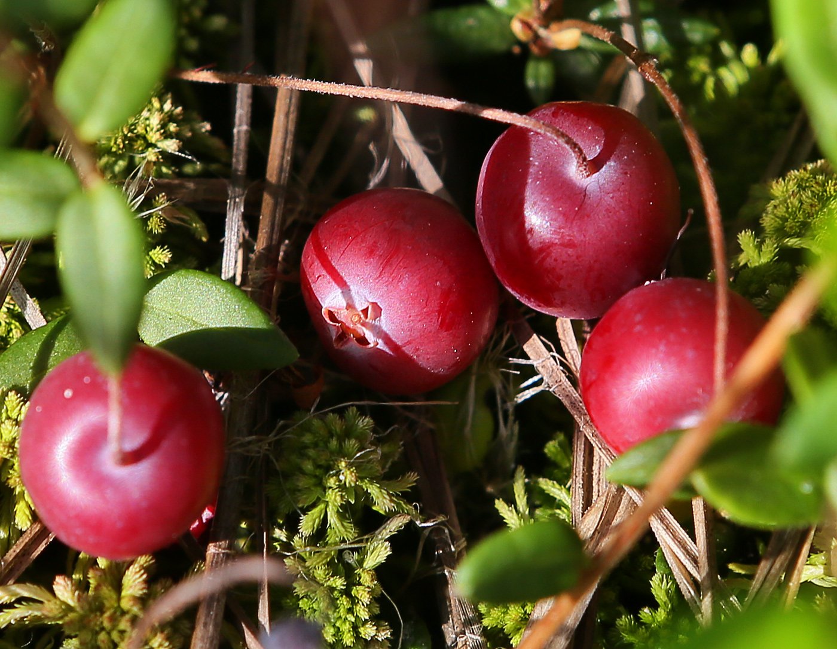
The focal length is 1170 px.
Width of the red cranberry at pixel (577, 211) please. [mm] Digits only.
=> 12
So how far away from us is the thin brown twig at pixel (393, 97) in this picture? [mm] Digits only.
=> 66
